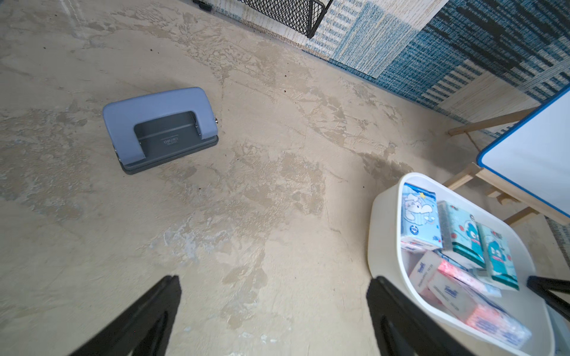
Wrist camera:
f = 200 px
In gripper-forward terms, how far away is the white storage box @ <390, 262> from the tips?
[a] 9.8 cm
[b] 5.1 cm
[a] 9.8 cm
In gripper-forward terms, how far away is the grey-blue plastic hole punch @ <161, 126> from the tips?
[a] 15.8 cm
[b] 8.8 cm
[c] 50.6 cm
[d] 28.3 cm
[a] 15.8 cm
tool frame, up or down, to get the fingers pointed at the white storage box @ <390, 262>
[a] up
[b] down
[b] down
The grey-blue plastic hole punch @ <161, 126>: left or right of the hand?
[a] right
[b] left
[b] left
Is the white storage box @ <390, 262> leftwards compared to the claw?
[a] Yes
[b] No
[b] No
